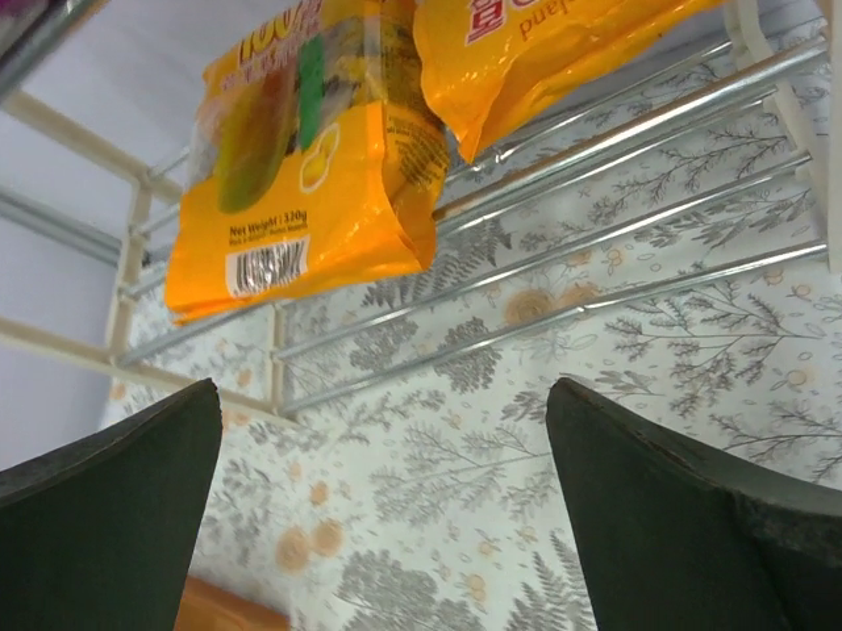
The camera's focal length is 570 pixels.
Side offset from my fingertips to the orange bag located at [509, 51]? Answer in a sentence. The left/right displacement of the orange bag located at [509, 51] relative to the tool tip is 0.046 metres right.
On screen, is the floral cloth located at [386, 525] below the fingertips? Yes.
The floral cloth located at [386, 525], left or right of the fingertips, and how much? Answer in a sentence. Relative to the jaws, the side-to-side position of the floral cloth located at [386, 525] is 0.001 metres right.
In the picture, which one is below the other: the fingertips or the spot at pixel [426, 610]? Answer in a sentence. In the picture, the spot at pixel [426, 610] is below the fingertips.
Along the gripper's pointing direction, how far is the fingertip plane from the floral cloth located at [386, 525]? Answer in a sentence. The approach depth from the fingertips to the floral cloth located at [386, 525] is about 0.083 metres.
